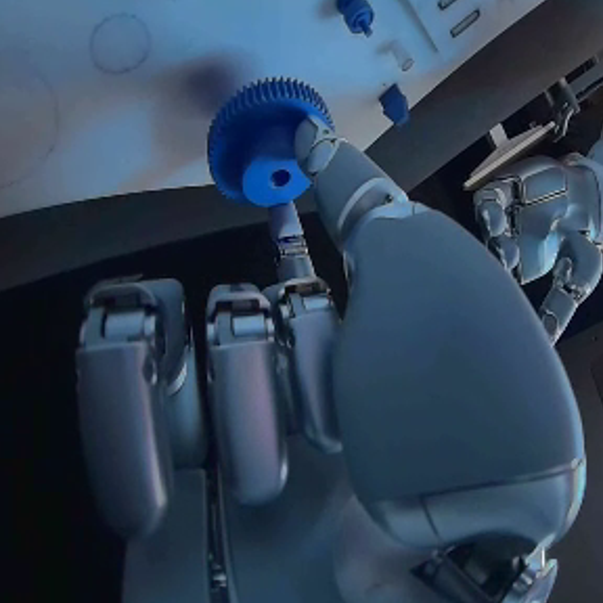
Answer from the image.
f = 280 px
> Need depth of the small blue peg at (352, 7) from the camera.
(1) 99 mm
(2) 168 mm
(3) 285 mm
1
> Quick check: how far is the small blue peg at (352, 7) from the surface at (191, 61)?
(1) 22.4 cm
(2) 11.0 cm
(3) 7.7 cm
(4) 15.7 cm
3
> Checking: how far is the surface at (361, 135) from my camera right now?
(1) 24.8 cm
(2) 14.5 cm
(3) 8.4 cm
1
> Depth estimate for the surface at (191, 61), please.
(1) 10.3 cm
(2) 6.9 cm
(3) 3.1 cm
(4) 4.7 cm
1
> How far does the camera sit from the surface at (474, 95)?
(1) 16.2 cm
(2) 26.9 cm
2
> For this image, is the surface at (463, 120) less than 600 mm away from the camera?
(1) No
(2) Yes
2
